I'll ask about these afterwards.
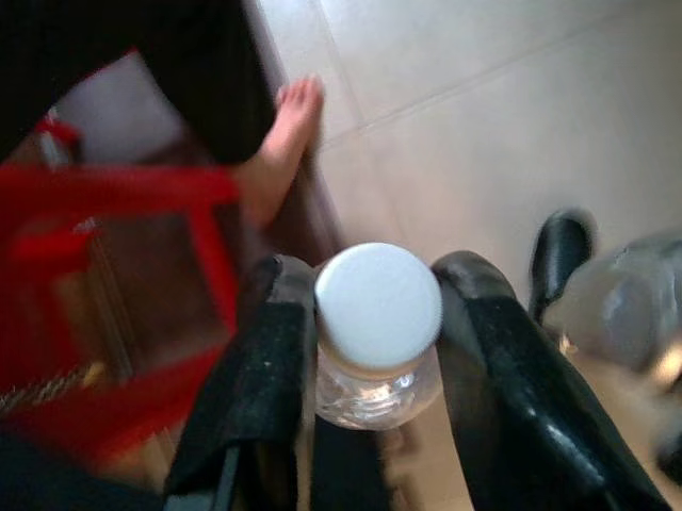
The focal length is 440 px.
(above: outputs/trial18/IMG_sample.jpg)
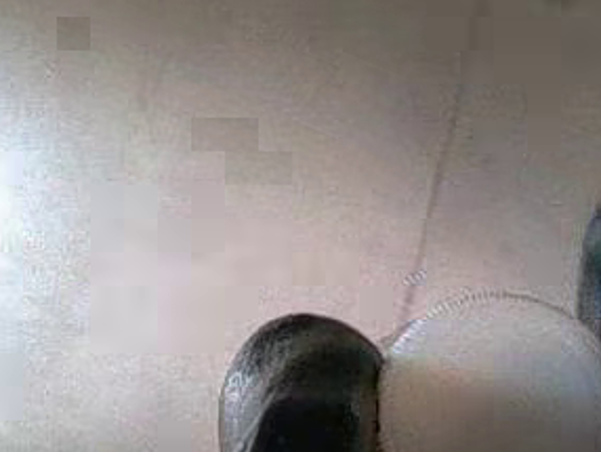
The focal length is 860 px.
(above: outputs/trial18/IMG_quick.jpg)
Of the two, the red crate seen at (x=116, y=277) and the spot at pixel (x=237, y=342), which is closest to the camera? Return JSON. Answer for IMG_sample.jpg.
{"estimate": "spot at pixel (x=237, y=342)"}
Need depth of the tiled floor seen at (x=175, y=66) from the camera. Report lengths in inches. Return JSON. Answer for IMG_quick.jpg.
{"estimate_in": 27.8}
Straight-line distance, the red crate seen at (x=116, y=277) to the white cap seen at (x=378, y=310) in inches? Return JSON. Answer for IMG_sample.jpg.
{"estimate_in": 33.6}
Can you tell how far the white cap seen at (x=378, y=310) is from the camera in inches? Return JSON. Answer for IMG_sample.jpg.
{"estimate_in": 3.4}
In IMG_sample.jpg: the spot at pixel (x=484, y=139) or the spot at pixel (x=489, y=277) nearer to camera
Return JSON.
{"estimate": "spot at pixel (x=489, y=277)"}
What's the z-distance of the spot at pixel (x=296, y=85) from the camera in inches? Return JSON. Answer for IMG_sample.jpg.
{"estimate_in": 26.4}
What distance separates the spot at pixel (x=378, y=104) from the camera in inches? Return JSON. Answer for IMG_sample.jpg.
{"estimate_in": 26.1}
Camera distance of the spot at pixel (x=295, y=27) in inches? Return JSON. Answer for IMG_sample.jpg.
{"estimate_in": 27.0}
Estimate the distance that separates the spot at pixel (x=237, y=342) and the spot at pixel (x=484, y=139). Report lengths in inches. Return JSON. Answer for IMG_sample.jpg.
{"estimate_in": 24.6}
